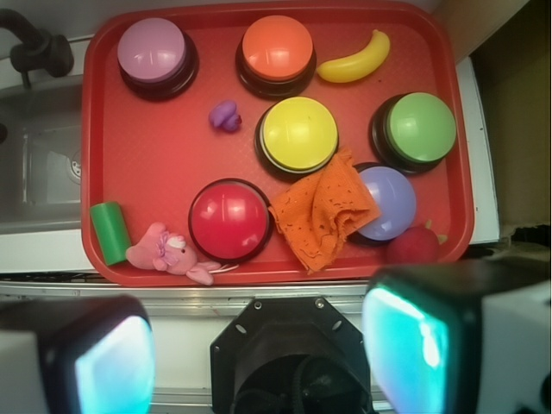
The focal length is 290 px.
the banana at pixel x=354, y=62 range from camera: 289 mm
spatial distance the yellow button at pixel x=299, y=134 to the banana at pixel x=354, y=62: 103 mm
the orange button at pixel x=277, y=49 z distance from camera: 277 mm
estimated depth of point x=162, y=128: 304 mm
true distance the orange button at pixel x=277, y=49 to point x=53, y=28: 264 mm
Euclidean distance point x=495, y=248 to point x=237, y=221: 296 mm
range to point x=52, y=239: 298 mm
